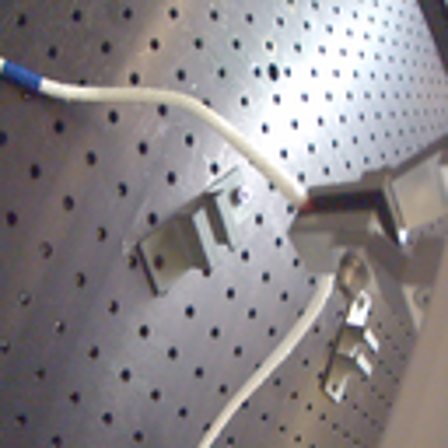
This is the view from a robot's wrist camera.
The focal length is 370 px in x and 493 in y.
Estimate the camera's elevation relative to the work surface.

The camera is at 22.1 centimetres.

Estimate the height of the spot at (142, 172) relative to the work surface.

It's 0.0 centimetres up.

